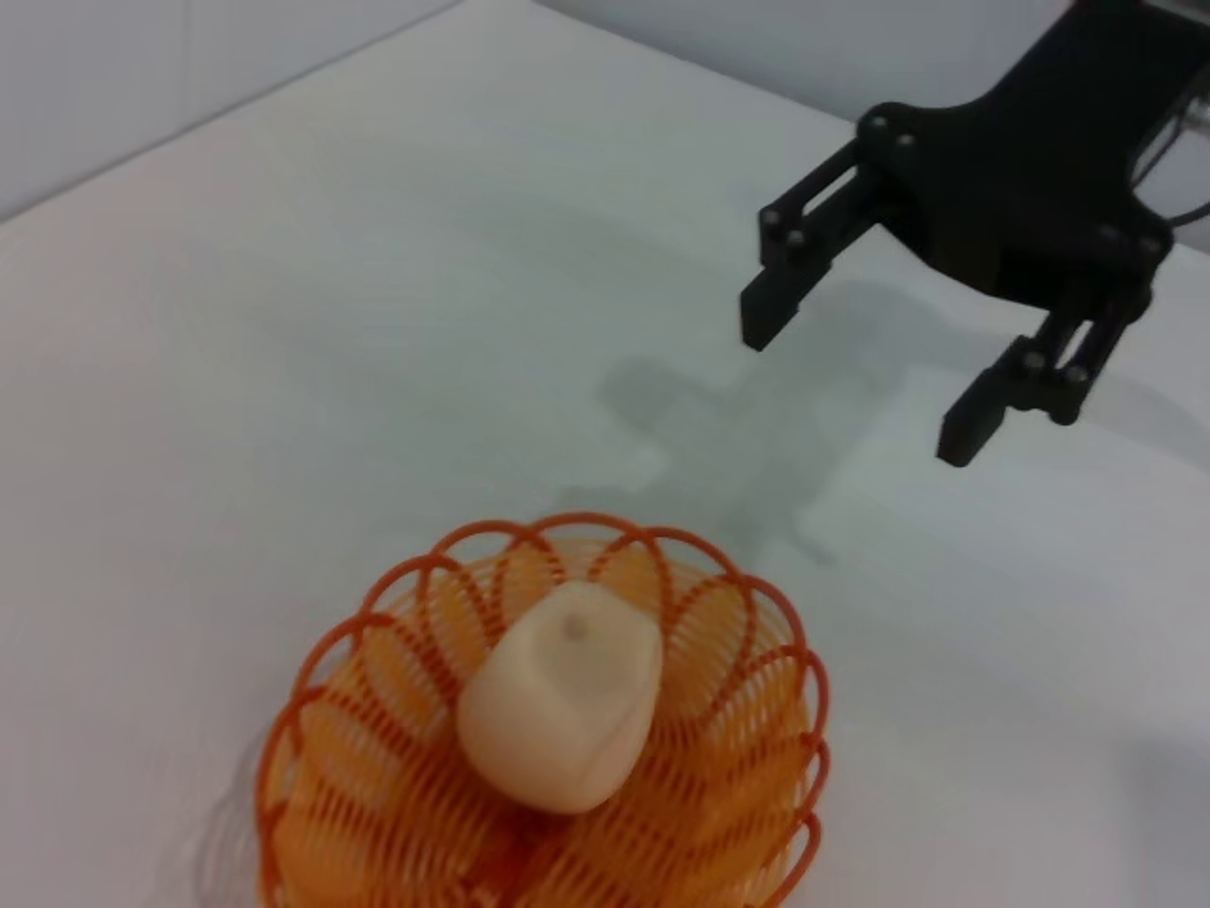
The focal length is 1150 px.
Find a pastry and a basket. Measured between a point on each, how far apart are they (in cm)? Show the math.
Pastry: pixel (562, 693), depth: about 30.8 cm
Basket: pixel (362, 793), depth: about 30.3 cm
Gap in the image plane: about 5.8 cm
Depth gap = 30.8 - 30.3 = 0.5 cm
Total distance = sqrt(gap in the image plane^2 + depth gap^2) = sqrt(5.8^2 + 0.5^2) = 5.8 cm
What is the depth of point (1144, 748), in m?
0.414
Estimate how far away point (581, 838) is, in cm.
32.1
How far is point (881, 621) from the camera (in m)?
0.434
